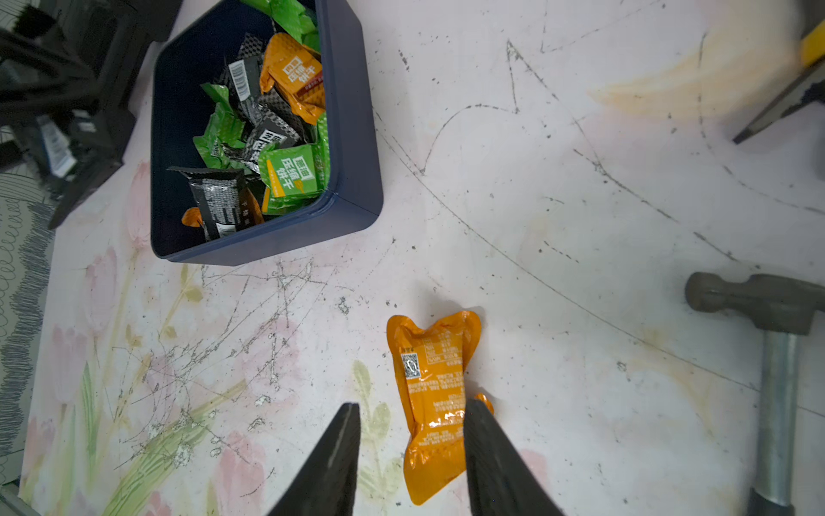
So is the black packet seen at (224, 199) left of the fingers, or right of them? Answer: left
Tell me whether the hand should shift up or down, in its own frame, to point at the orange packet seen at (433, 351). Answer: down
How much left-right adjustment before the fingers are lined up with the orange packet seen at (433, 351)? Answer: right by 1.4 centimetres
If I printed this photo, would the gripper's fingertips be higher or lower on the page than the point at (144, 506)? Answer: higher
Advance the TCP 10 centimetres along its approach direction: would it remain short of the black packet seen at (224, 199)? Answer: yes
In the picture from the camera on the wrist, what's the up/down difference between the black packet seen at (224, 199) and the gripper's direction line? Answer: up by 2.5 centimetres
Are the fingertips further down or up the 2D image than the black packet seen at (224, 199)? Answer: down
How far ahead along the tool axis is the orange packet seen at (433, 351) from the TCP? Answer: approx. 6.4 centimetres
